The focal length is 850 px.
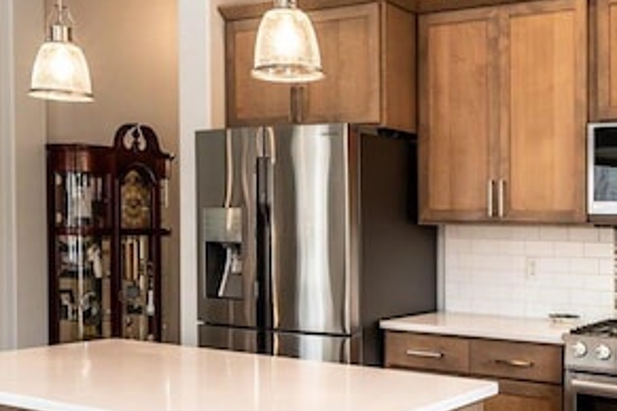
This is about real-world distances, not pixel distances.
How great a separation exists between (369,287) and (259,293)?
1.79 ft

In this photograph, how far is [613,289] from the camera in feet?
12.9

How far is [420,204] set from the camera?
4.22 metres

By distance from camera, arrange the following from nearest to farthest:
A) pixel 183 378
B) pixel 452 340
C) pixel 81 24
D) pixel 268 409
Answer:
pixel 268 409 < pixel 183 378 < pixel 452 340 < pixel 81 24

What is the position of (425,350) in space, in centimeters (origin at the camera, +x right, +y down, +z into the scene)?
(54, 67, 388)

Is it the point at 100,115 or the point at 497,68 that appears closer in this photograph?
the point at 497,68

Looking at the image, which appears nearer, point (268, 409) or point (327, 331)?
point (268, 409)

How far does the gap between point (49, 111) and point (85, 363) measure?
3339 mm

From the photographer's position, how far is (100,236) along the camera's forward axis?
227 inches

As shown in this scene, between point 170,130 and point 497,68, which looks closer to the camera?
point 497,68

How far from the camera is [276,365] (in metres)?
2.75

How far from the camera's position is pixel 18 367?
9.16 ft

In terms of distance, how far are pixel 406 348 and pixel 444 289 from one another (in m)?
0.67

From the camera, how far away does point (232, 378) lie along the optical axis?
254 centimetres

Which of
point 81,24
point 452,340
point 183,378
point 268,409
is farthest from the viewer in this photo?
point 81,24

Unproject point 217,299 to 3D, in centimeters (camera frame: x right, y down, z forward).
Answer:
(-44, 47, 430)

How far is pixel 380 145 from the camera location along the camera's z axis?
13.2ft

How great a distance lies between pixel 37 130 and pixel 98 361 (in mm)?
3172

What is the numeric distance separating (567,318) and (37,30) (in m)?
3.79

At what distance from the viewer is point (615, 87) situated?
3.61m

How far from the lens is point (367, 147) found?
156 inches

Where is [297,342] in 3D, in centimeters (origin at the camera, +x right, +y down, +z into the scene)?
(-4, 64, 401)

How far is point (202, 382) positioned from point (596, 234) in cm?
229
